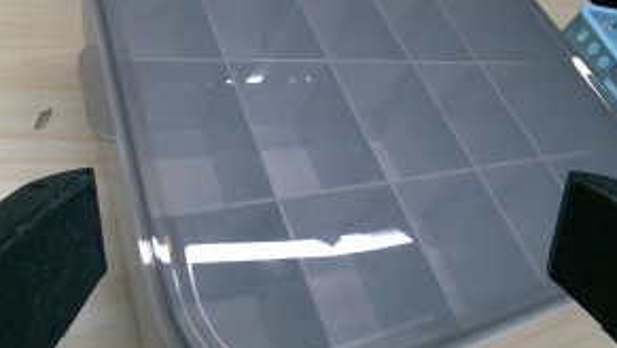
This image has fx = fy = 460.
[request] Which of the spot at pixel (577, 94) and the spot at pixel (435, 264) is at the greater distance from the camera?
[reply] The more distant is the spot at pixel (577, 94).
[request] I'm wondering how far the spot at pixel (463, 187) is from the spot at pixel (586, 211).
[reply] Around 14.3 cm, point to point.
[request] Is the spot at pixel (518, 105) more remote from the camera than the spot at pixel (535, 285)? True or false?
[reply] true
[request] Farther one, the spot at pixel (586, 211) or the spot at pixel (382, 9)?
[reply] The spot at pixel (382, 9) is farther.
[request] Camera-to-spot at pixel (463, 187) range?
[reply] 22.6 cm from the camera.
[request] How far from the spot at pixel (518, 105) is the spot at pixel (435, 264)?
[reply] Around 14.4 cm.
